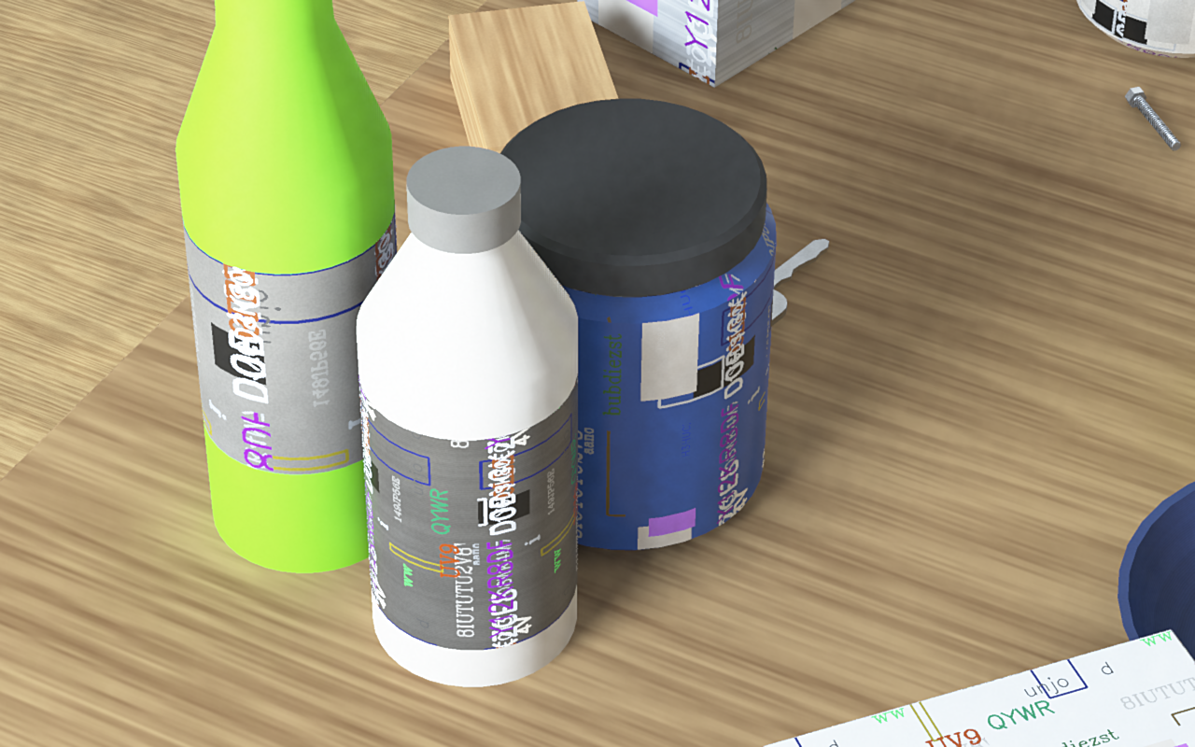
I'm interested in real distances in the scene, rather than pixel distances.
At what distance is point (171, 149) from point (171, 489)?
4.510ft

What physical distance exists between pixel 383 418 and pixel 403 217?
0.762 feet

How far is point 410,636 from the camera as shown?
2.894ft

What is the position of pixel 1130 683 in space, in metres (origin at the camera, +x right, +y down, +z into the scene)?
(0.138, 0.080, 0.793)

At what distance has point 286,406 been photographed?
2.886ft

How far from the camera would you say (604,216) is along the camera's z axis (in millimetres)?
870

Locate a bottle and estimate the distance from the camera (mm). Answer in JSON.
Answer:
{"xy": [470, 433], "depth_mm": 824}

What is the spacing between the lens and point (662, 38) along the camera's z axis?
1.122 meters

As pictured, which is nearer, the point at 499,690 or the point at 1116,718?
the point at 1116,718

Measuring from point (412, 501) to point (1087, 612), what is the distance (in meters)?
0.211

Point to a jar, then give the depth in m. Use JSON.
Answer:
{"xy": [656, 309], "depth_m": 0.866}

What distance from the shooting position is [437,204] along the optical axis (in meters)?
0.798

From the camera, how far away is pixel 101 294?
216.6 centimetres

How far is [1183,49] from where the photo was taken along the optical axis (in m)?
1.123

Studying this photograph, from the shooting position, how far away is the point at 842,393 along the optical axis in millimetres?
987

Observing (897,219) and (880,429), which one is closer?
(880,429)

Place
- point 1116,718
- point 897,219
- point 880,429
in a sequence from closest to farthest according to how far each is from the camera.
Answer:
point 1116,718
point 880,429
point 897,219

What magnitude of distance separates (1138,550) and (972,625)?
5.4cm

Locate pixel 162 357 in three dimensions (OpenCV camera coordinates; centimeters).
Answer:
(-14.1, -0.5, 99.9)
